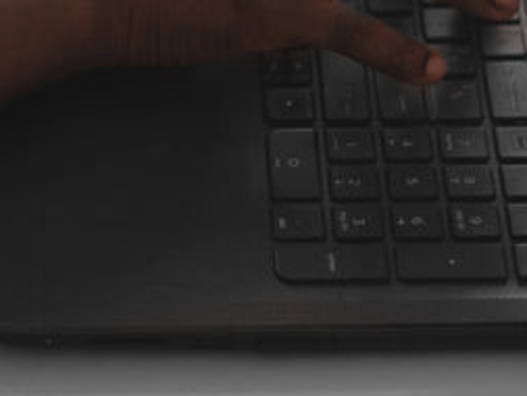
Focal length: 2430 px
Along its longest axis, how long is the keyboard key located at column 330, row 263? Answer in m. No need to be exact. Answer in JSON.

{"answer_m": 0.04}

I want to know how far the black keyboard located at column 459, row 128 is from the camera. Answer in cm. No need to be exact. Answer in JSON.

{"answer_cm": 89}

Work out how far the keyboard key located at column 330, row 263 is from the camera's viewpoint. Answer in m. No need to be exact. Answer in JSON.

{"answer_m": 0.85}

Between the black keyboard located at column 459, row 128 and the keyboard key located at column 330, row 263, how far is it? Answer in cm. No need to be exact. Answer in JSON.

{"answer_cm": 8}

